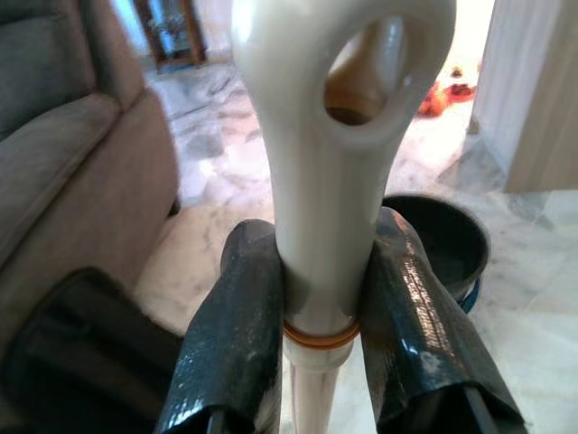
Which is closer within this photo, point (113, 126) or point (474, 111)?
point (113, 126)

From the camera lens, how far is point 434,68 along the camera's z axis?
0.282 feet

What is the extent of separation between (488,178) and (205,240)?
100.9 centimetres

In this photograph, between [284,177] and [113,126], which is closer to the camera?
[284,177]

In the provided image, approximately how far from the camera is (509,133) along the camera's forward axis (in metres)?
1.169

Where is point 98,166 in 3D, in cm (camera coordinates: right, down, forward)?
(-45.4, -11.4, 86.6)

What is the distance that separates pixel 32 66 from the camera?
84.5 cm

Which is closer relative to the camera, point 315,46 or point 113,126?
point 315,46

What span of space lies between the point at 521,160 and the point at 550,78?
0.857 ft

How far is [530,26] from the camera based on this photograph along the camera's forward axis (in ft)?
3.329

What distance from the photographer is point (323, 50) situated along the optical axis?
81 millimetres

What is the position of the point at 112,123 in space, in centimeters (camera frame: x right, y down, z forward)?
(-45.3, -23.1, 92.9)

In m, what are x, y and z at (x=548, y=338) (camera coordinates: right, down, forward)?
(0.589, 0.283, 0.850)

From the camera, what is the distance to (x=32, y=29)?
833 mm

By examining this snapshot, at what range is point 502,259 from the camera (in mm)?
1025

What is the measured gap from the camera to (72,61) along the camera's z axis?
2.881 ft

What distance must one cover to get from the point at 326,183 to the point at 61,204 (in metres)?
0.891

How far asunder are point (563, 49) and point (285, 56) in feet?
3.711

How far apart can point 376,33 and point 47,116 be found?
0.981 metres

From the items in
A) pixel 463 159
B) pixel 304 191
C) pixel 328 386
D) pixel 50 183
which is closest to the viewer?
pixel 304 191

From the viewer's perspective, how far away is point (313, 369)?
0.353ft

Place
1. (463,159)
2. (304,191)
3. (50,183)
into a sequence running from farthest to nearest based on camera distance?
(463,159)
(50,183)
(304,191)
